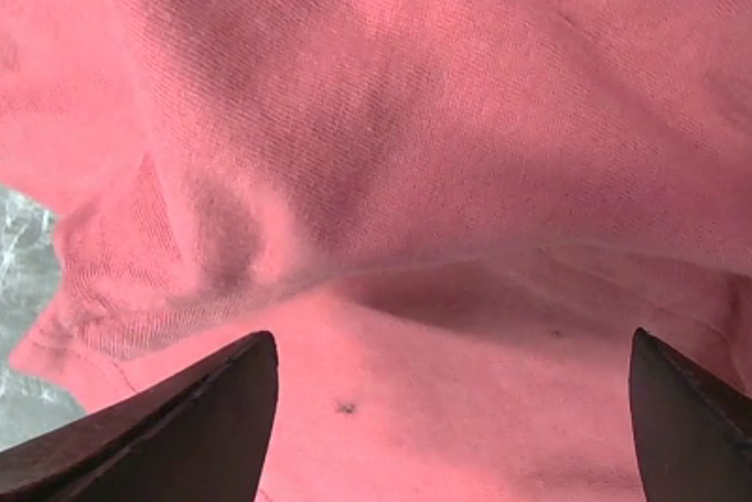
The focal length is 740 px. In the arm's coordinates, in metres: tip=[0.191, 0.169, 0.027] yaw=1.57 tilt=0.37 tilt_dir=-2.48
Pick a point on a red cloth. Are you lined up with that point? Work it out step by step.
Red cloth: pixel (446, 98)
Going straight down, the gripper lands at: (468, 305)
Offset right in the picture ≈ 0.000 m
Offset up in the picture ≈ 0.054 m
Picture right, in the arm's axes = (cos(yaw), sin(yaw)) = (cos(1.57), sin(1.57)) = (0.001, 1.000)
Picture up, in the arm's axes = (-sin(yaw), cos(yaw)) = (-1.000, 0.001)
Move = offset right * picture right + offset up * picture up = 0.000 * (0.001, 1.000) + 0.054 * (-1.000, 0.001) = (-0.054, 0.000) m
Goal = tip + move = (0.191, 0.169) + (-0.054, 0.000) = (0.137, 0.169) m
Distance to move = sqrt((-0.054)^2 + 0.000^2) = 0.054 m
Lined up (within 0.02 m)? 0.054 >= 0.02, so no
